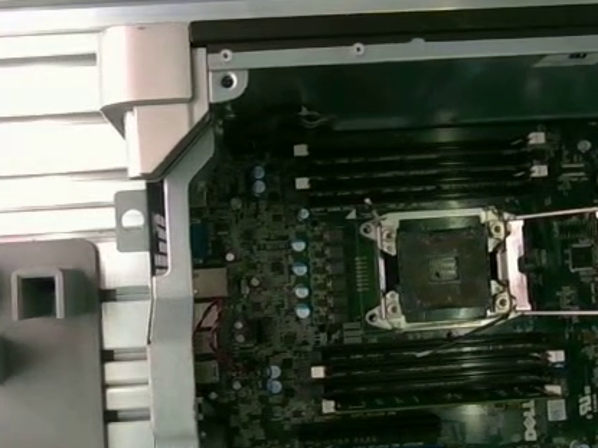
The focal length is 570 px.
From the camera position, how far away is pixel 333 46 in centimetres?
22.0

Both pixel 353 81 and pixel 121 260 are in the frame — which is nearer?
pixel 353 81

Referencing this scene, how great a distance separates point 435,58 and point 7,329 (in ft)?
0.992

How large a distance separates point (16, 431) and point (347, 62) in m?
0.307

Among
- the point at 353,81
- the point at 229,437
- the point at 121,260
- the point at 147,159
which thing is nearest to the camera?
the point at 147,159

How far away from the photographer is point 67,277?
1.094 feet

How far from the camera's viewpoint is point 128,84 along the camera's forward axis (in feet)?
0.691

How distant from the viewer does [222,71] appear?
0.712ft

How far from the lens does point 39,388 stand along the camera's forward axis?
13.86 inches

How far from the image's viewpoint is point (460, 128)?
37.9 centimetres

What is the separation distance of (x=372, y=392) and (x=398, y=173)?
0.455 feet

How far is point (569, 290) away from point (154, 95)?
0.298 metres

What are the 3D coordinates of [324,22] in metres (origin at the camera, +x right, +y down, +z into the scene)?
(0.009, -0.075, 0.219)

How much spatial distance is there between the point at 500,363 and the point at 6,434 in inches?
12.58

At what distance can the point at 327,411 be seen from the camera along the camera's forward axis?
336mm

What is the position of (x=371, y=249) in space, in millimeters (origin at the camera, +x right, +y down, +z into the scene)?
(45, 17, 367)

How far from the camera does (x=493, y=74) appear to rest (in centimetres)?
26.5

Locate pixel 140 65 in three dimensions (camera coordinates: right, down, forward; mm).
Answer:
(-59, -59, 211)

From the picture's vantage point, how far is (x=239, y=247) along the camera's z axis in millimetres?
358

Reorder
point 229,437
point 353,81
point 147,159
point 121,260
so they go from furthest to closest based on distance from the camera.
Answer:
1. point 121,260
2. point 229,437
3. point 353,81
4. point 147,159

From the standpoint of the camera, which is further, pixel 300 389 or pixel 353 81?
pixel 300 389

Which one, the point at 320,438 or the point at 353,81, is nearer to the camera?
the point at 353,81

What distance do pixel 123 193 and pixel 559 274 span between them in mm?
288
